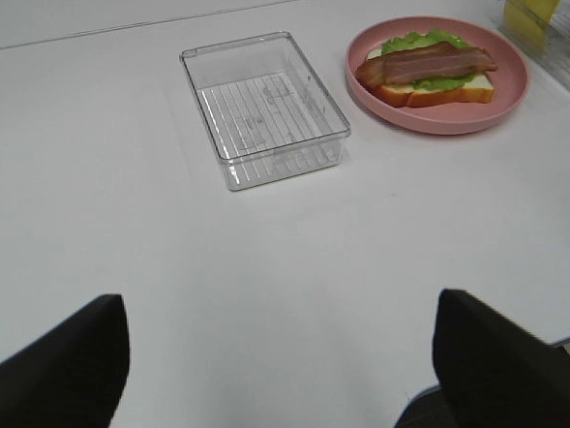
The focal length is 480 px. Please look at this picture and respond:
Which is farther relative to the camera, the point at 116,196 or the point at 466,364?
the point at 116,196

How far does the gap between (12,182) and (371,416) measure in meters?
0.40

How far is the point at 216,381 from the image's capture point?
356mm

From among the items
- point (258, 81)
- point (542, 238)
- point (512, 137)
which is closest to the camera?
point (542, 238)

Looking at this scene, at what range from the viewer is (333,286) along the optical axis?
407 millimetres

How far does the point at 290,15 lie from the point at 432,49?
222mm

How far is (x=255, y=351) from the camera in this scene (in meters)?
0.37

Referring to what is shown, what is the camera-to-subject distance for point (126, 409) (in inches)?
13.54

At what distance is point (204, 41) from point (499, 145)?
394 millimetres

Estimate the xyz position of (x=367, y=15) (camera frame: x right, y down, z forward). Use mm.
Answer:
(118, -284, 681)

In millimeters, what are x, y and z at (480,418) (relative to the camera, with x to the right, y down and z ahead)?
(40, 42, 101)

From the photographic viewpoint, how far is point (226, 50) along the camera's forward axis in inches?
21.76

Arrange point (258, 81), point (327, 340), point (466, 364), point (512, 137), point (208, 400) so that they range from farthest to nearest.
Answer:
point (258, 81), point (512, 137), point (327, 340), point (208, 400), point (466, 364)

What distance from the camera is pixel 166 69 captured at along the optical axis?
0.60m

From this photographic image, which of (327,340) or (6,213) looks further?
(6,213)

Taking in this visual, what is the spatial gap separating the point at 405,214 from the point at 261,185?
14.3cm

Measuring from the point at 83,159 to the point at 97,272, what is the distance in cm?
14.6

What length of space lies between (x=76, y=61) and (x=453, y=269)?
1.683 ft

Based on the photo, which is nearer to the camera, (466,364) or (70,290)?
(466,364)

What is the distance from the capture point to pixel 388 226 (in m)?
0.45

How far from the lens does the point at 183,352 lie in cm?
37.0

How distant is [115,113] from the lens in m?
0.54

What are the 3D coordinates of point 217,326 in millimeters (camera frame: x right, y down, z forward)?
(-54, 90, 383)
